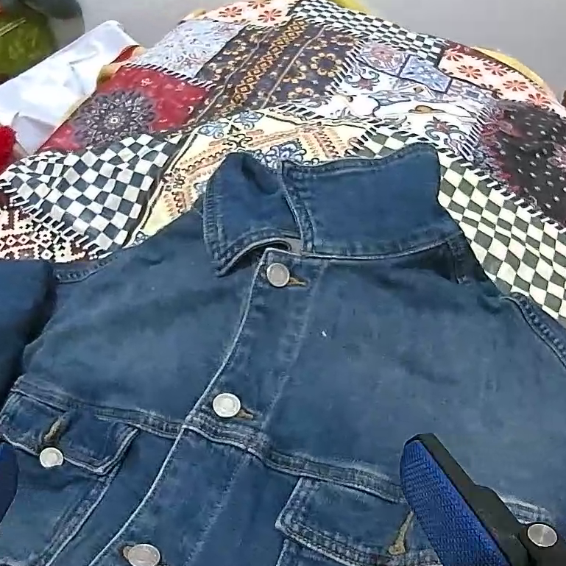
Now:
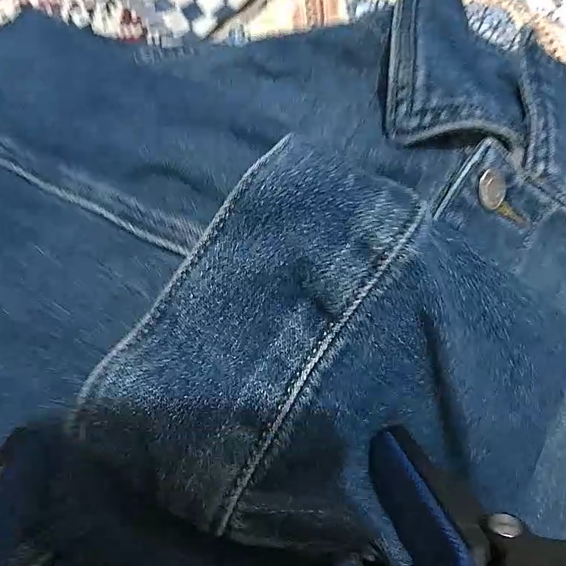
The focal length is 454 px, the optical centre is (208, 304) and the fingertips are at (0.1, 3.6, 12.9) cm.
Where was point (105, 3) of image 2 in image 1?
[58, 241]
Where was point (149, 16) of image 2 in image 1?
[86, 243]
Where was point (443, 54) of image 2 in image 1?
[232, 209]
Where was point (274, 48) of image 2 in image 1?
[151, 246]
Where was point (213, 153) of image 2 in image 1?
[113, 331]
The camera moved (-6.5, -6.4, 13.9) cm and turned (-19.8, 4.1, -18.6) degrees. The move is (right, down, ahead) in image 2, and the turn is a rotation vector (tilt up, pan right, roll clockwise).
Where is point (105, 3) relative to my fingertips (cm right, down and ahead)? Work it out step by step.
Same point in image 1: (58, 241)
Lens distortion: too large to triangulate
Depth ≈ 23.3 cm
Right of the camera ≈ -6.4 cm
Down from the camera ≈ -18.8 cm
Offset = (right, down, depth) - fingertips = (-6.4, -18.8, 23.3) - (0.1, 3.6, 12.9) = (-6.5, -22.4, 10.4) cm
Would the fingertips close on that exact spot? no
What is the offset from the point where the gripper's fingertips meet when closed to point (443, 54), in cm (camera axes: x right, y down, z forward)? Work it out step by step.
Same point in image 1: (232, 209)
Lens distortion: too large to triangulate
Depth ≈ 15.1 cm
Right of the camera ≈ 9.9 cm
Down from the camera ≈ -10.6 cm
Offset = (right, down, depth) - fingertips = (9.9, -10.6, 15.1) - (0.1, 3.6, 12.9) = (9.8, -14.2, 2.2) cm
Would the fingertips close on that exact spot? no
